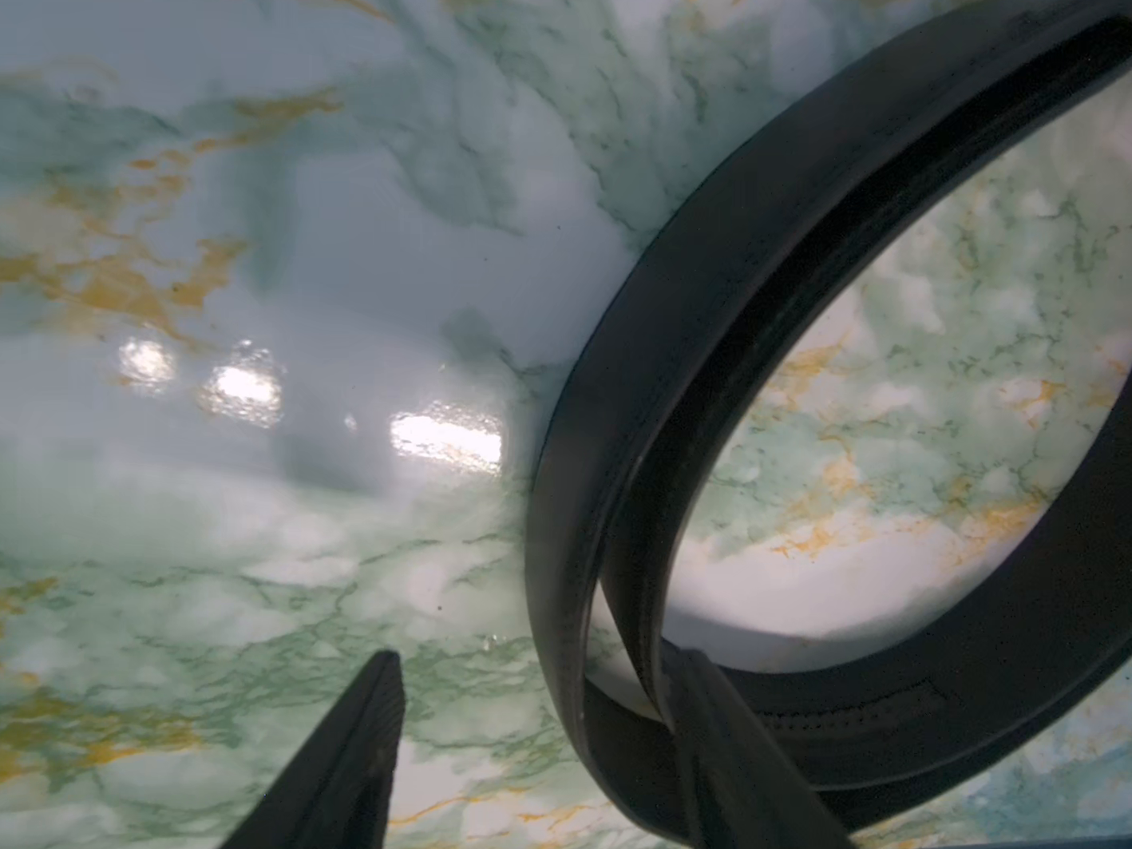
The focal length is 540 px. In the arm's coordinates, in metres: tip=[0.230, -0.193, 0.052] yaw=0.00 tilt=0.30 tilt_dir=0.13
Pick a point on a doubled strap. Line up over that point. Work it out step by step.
Doubled strap: at (888, 726)
Going straight down, the gripper lands at: (475, 530)
Gap right in the image ~ 0.135 m
Gap up in the image ~ -0.091 m
Image right, in the arm's axes = (cos(yaw), sin(yaw)) = (cos(0.00), sin(0.00)) = (1.000, 0.000)
Image up, in the arm's axes = (-sin(yaw), cos(yaw)) = (0.000, 1.000)
Move = gap right * image right + gap up * image up = 0.135 * (1.000, 0.000) + (-0.091) * (0.000, 1.000) = (0.135, -0.091) m
Target = tip + move = (0.230, -0.193) + (0.135, -0.091) = (0.365, -0.284) m
Distance to move = sqrt(0.135**2 + (-0.091)**2) = 0.163 m
Lined up before the move (within 0.02 m)? 0.163 >= 0.02, so no
